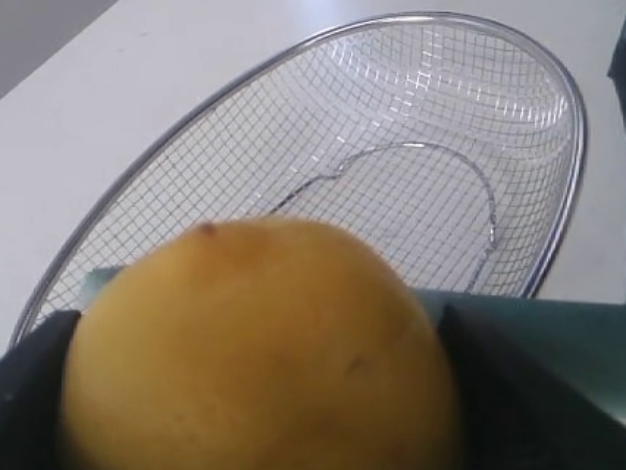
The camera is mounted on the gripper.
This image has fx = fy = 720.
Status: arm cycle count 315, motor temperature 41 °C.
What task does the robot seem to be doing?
It seems to be moving a rounded yellow-orange object near a wire mesh basket, perhaps to put it in or take it out.

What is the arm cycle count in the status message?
The arm cycle count is 315.

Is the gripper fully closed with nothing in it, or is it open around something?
It looks open around a rounded yellow-orange object.

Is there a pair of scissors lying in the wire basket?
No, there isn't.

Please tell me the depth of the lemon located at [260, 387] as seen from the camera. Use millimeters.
86

